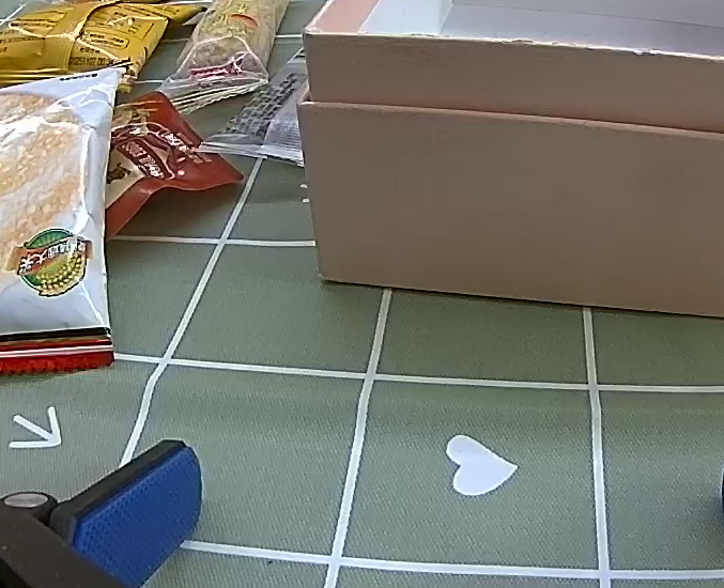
So how far away from us is the open pink box at (675, 206) in this picture? Use cm.
That's 17 cm.
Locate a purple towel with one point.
This photo doesn't show any purple towel.
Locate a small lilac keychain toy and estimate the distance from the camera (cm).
I can't find the small lilac keychain toy in this picture.
Which is nearer to us in this shot, the spot at (505, 9) or the spot at (278, 573)?
It's the spot at (278, 573).
